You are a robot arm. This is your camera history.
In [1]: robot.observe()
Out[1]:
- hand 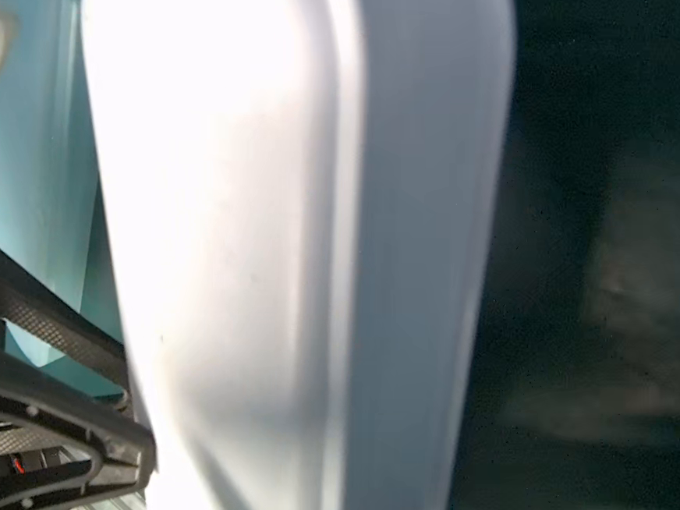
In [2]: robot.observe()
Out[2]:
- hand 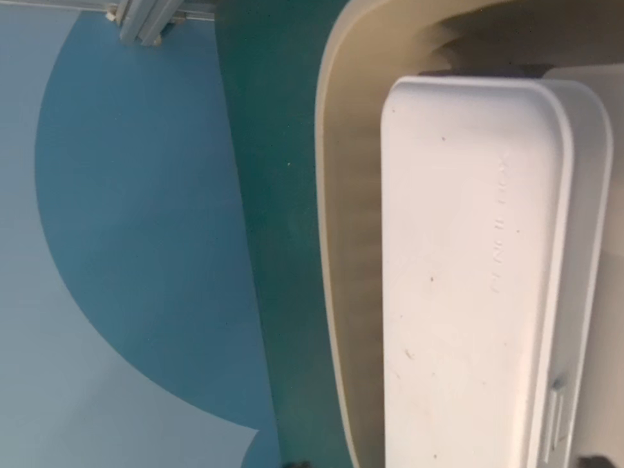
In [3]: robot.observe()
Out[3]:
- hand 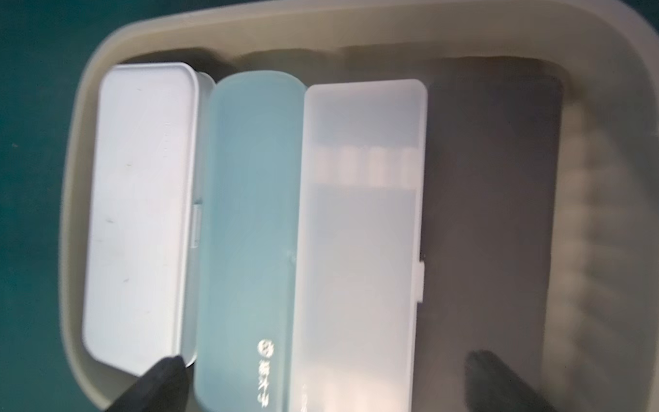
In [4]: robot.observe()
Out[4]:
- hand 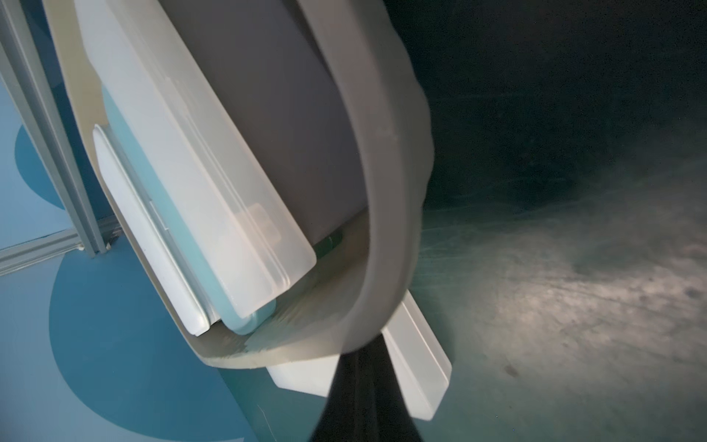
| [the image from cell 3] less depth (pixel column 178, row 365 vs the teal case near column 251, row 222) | pixel column 178, row 365 |
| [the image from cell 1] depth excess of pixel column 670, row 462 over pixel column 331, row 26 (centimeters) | 2.9 |
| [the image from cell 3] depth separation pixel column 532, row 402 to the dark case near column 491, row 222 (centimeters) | 10.4 |
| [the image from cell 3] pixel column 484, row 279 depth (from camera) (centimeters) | 17.8 |
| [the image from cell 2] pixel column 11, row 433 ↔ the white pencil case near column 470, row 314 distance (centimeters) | 59.1 |
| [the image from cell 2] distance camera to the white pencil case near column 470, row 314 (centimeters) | 14.0 |
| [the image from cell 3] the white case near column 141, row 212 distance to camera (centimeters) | 21.2 |
